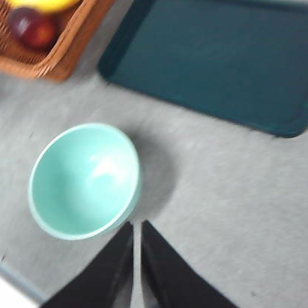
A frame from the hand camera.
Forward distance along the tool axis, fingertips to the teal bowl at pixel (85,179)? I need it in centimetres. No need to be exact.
The approach-axis offset between the TCP and the teal bowl at pixel (85,179) is 24 centimetres.
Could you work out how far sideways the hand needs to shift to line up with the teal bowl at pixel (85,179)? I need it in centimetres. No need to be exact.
Measured left/right from the fingertips, the teal bowl at pixel (85,179) sits 6 centimetres left.
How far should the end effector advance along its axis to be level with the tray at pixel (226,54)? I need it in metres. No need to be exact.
Along the tool axis, the tray at pixel (226,54) sits beyond the tool tip by 0.30 metres.
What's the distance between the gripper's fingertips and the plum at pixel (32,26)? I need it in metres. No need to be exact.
From the fingertips, the distance to the plum at pixel (32,26) comes to 0.39 metres.
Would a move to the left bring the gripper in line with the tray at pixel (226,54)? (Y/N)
N
